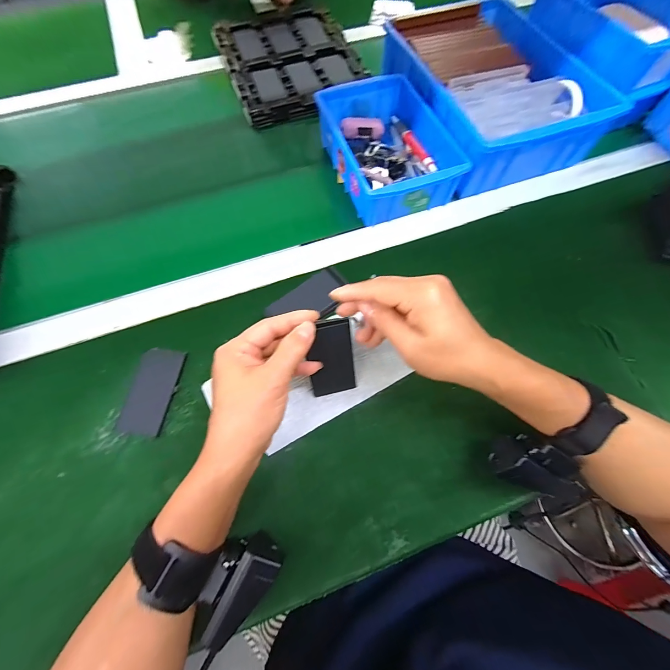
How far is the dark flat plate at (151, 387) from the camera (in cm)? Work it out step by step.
Opposite edges: (166, 349), (135, 436)
True span ≈ 9.4 cm
Apparent span = √((166 − 135)² + (436 − 349)²) = 92 px
Focal length ≈ 310 px
Depth = focal length × true span / apparent span = 310 × 9.4 / 92 = 31.7 cm
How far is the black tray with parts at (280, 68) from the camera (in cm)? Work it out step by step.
Opposite edges: (231, 83), (344, 35)
True span ≈ 21.4 cm
Apparent span = √((344 − 231)² + (83 − 35)²) = 123 px
Depth = focal length × true span / apparent span = 310 × 21.4 / 123 = 53.9 cm
